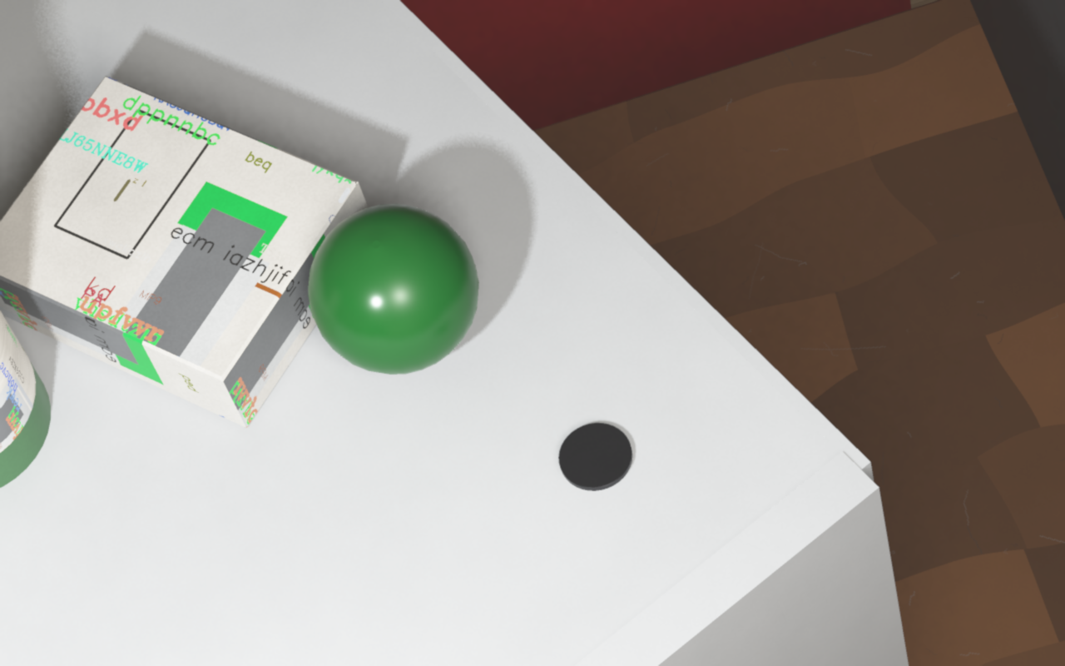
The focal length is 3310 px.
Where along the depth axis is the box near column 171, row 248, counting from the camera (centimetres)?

roughly 92 centimeters

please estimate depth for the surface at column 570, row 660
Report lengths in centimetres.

roughly 86 centimeters

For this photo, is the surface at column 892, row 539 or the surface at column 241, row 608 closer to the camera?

the surface at column 241, row 608

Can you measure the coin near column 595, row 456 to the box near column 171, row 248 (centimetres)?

roughly 13 centimeters

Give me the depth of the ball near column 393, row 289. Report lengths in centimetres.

roughly 88 centimeters

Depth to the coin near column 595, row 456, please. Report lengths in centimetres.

roughly 89 centimeters

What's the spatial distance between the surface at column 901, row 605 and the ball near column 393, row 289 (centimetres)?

roughly 38 centimeters

